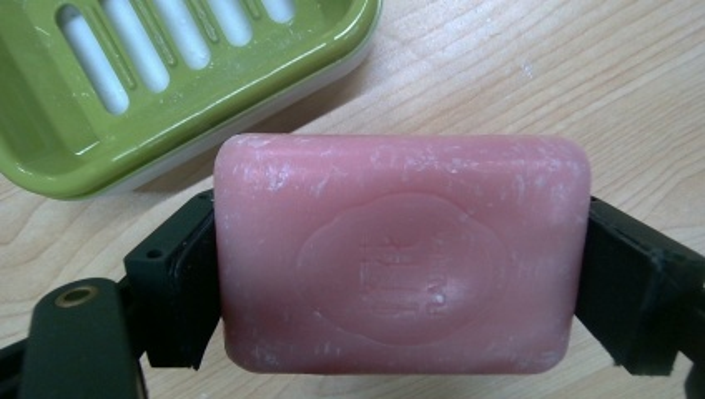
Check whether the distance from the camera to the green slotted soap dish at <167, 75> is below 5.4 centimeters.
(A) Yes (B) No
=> B
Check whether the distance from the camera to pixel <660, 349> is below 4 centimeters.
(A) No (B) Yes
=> A
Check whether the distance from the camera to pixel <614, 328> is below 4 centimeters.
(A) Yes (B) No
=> B
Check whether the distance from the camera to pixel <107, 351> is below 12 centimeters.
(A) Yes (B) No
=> A
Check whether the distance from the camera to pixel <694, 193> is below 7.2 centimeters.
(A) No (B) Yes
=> A
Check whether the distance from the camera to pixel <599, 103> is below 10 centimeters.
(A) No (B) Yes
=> A
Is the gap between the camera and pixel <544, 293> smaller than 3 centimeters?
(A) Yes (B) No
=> B
